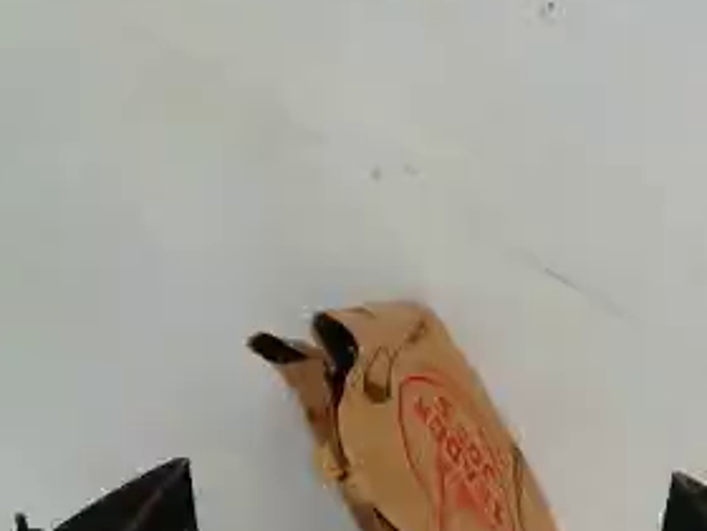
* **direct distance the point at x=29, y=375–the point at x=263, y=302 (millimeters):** 271
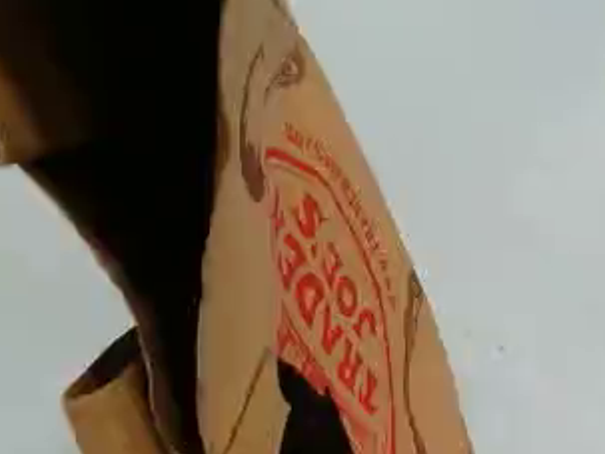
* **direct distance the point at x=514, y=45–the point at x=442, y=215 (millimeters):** 545
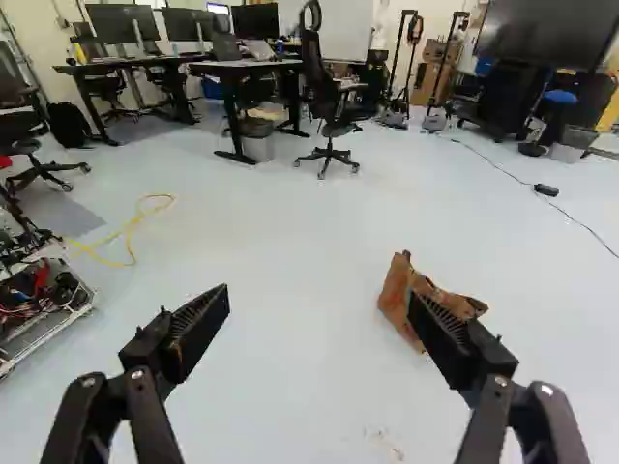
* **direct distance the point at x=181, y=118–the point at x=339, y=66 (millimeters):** 3494
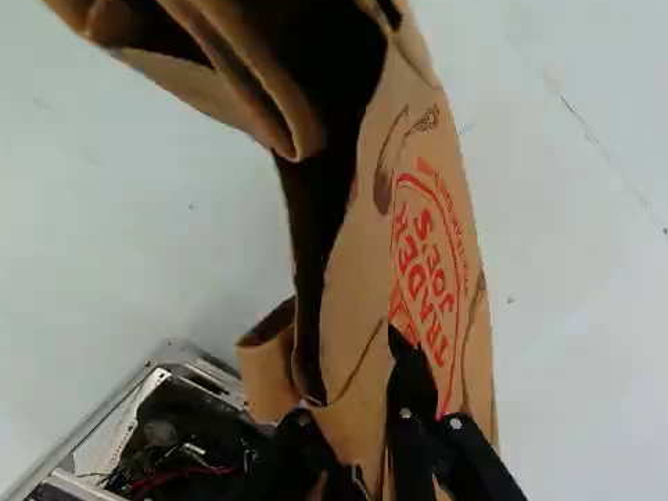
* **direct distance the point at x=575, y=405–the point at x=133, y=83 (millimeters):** 972
